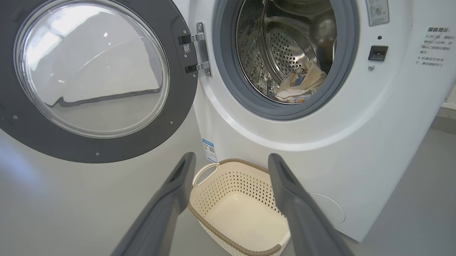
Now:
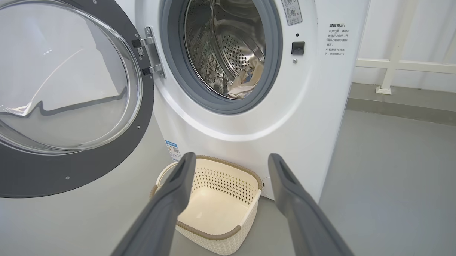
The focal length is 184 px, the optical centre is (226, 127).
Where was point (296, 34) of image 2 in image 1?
[379, 37]
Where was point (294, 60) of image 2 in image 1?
[371, 66]
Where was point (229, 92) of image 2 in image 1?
[277, 95]
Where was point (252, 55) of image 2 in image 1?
[302, 55]
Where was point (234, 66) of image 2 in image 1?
[280, 67]
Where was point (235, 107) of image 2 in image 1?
[285, 112]
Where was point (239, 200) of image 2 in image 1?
[276, 211]
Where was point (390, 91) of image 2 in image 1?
[455, 106]
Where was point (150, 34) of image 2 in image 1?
[201, 30]
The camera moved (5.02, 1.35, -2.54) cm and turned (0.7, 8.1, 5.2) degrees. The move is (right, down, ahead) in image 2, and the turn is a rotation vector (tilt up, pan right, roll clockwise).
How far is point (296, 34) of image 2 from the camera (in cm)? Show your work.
Same point in image 1: (379, 37)
Lens distortion: too large to triangulate
Depth ~ 31.2 cm
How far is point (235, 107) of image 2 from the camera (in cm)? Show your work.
Same point in image 1: (285, 112)
Lens distortion: small
With the camera's turn undone = (285, 112) rotated by (-0.7, -8.1, -5.2) degrees = (256, 111)
Shift in x = 256 - 235 = 21 px
Pixels from centre = 256 - 226 = 30 px
Depth = (focal length * move right - pixels from centre * move ahead) / shift = (184 * 5.02 - 30 * (-2.54)) / 21 = (923.68 - (-76.2)) / 21 = 999.88 / 21 = 47.6 cm
